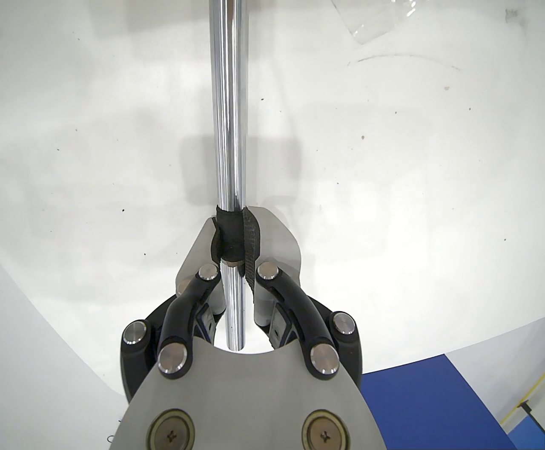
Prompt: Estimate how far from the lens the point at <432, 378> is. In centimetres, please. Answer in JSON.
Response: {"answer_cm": 40.8}

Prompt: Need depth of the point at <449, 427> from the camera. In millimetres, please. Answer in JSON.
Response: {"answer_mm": 329}

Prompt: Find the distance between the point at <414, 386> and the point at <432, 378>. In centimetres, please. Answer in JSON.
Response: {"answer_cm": 4.6}

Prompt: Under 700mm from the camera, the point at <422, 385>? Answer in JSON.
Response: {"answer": true}

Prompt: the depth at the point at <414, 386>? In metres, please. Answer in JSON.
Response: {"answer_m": 0.407}

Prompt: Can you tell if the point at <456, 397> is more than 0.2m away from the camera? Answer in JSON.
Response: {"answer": true}

